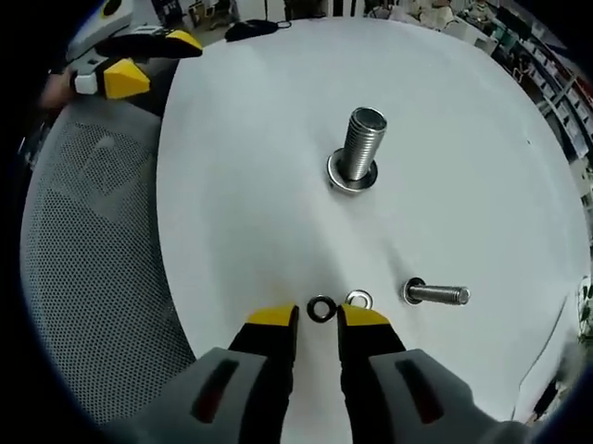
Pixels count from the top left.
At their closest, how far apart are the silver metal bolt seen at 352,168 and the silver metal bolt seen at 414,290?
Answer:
2.8 inches.
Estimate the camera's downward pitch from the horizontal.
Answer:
74°.
